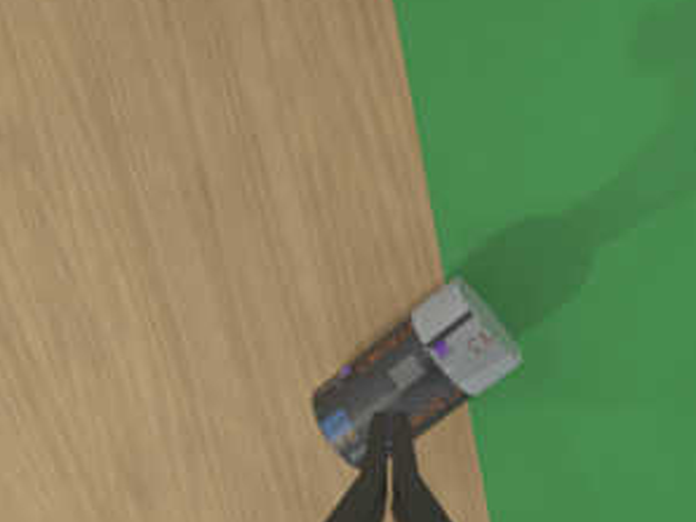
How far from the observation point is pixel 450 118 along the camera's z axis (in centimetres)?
18.7

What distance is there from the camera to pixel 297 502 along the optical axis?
233 mm

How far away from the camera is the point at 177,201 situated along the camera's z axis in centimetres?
20.5

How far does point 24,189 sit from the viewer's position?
21.1 cm

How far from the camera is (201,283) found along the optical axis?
0.213 m

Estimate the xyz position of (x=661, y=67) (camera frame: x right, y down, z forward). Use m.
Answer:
(0.094, -0.058, 0.176)

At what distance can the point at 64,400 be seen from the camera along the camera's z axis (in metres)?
0.232

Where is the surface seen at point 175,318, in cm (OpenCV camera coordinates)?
(-6.0, 2.0, 21.7)

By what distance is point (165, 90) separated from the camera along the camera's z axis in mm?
196

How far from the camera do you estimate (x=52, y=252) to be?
21.6cm
